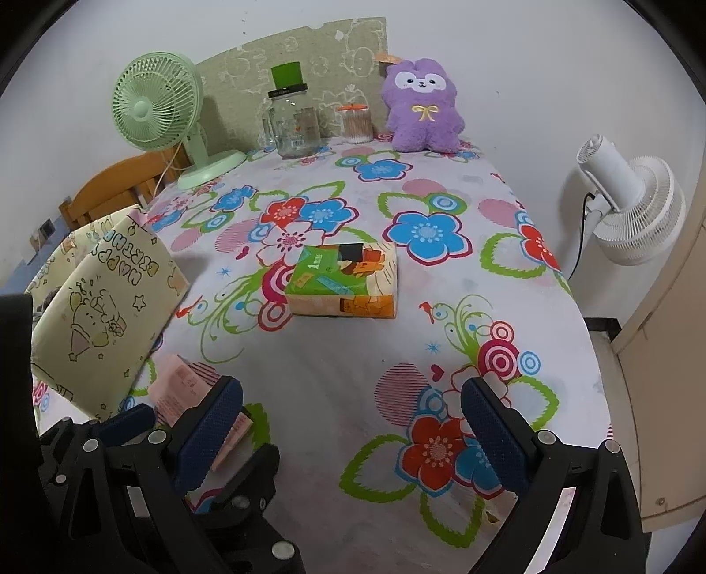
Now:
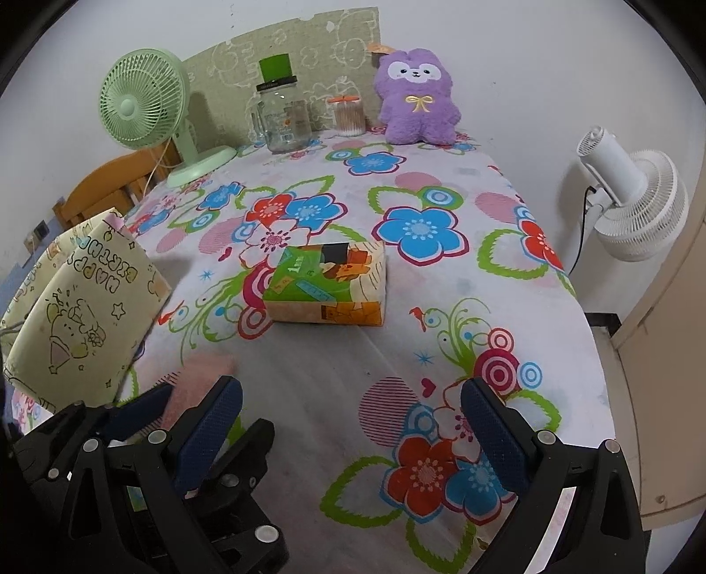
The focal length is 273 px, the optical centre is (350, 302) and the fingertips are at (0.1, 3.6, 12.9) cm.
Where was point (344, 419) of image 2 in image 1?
[361, 402]
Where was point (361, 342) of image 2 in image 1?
[376, 332]
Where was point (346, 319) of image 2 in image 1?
[362, 312]
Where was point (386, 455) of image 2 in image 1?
[400, 433]
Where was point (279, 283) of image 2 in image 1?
[300, 278]
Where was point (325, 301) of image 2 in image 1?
[344, 295]
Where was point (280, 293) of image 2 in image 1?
[302, 287]
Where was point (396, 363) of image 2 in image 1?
[408, 351]
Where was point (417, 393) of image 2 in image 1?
[427, 377]
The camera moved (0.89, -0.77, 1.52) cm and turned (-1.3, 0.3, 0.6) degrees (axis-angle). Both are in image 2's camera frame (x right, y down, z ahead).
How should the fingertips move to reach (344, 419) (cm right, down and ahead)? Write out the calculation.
Match in image 1: (361, 402)
Lens distortion: too large to triangulate
Estimated depth ~ 12.8 cm
Right of the camera ~ -0.3 cm
Down from the camera ~ 5.8 cm
From the fingertips = (right, down, depth) - fingertips = (-0.3, 5.8, 12.8) - (0.1, 3.6, 12.9) = (-0.4, 2.2, -0.1) cm
Would the fingertips close on that exact spot? no
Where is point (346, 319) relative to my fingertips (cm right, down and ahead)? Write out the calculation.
Match in image 1: (362, 312)
Lens distortion: small
Without the rotation = (362, 312) rotated by (1.3, -0.3, -0.6) degrees = (361, 306)
Parallax in x = 361 - 346 = 15 px
Pixels from centre = 361 - 350 = 11 px
Depth = (focal length * move right - pixels from centre * move ahead) / parallax = (273 * 0.89 - 11 * 1.52) / 15 = (242.97 - 16.72) / 15 = 226.25 / 15 = 15.1 cm
Right of the camera = (x - centre x) * depth / focal length = (346 - 350) * 15.1 / 273 = -0.2 cm
Down from the camera = (y - centre y) * depth / focal length = (319 - 302) * 15.1 / 273 = 0.9 cm
From the fingertips = (right, down, depth) - fingertips = (-0.2, 0.9, 15.1) - (0.1, 3.6, 12.9) = (-0.3, -2.7, 2.2) cm
Would the fingertips close on that exact spot? no
